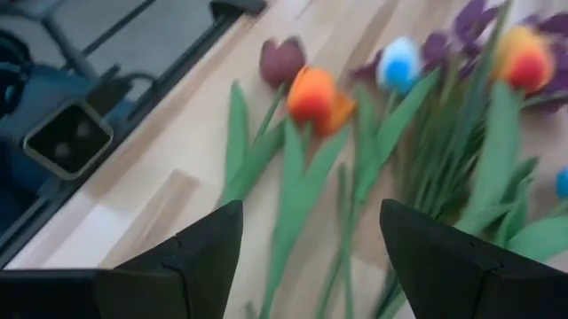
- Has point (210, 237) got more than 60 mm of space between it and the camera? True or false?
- true
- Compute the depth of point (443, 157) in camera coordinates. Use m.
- I'd estimate 0.18 m.
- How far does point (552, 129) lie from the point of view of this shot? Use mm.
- Approximately 207 mm.
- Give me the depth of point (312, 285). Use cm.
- 16 cm or so.
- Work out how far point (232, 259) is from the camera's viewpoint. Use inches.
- That's 4 in.
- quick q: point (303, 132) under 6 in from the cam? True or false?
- false
